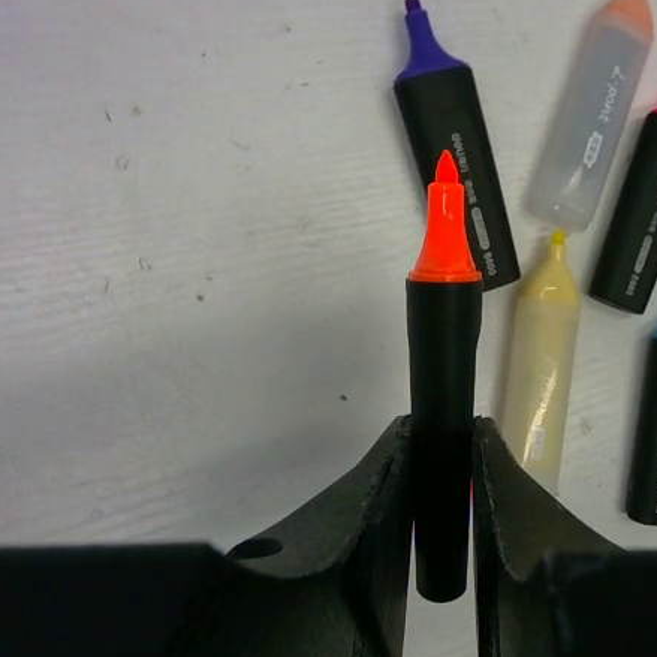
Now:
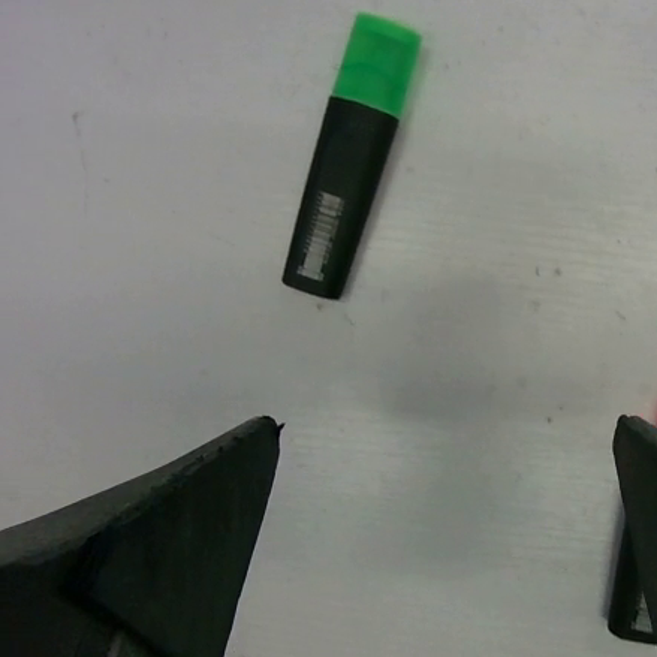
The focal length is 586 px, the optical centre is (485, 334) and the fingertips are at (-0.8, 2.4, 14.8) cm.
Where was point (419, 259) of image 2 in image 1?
out of view
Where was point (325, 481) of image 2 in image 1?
out of view
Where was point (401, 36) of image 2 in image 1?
out of view
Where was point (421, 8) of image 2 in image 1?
out of view
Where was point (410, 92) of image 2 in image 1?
out of view
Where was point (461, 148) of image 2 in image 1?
out of view
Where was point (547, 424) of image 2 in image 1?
[198, 302]
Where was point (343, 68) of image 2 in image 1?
out of view
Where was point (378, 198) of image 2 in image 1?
out of view
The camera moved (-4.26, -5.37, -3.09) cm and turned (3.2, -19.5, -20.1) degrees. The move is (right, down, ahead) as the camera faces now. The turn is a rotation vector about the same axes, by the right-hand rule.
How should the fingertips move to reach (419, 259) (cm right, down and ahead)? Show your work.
Match in image 1: out of view, so can't triangulate
Estimated depth ~ 23.1 cm
Right of the camera = (x - centre x) * depth / focal length = (419 - 485) * 23.1 / 586 = -2.6 cm
Down from the camera = (y - centre y) * depth / focal length = (259 - 334) * 23.1 / 586 = -3.0 cm
From the fingertips = (right, down, depth) - fingertips = (-2.6, -3.0, 23.1) - (-0.8, 2.4, 14.8) = (-1.8, -5.4, 8.3) cm
Between the fingers? no
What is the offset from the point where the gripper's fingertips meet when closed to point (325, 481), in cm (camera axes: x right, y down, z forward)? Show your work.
Match in image 1: out of view, so can't triangulate
Estimated depth ~ 23.7 cm
Right of the camera = (x - centre x) * depth / focal length = (325 - 485) * 23.7 / 586 = -6.5 cm
Down from the camera = (y - centre y) * depth / focal length = (481 - 334) * 23.7 / 586 = 5.9 cm
From the fingertips = (right, down, depth) - fingertips = (-6.5, 5.9, 23.7) - (-0.8, 2.4, 14.8) = (-5.7, 3.5, 8.9) cm
Between the fingers? no
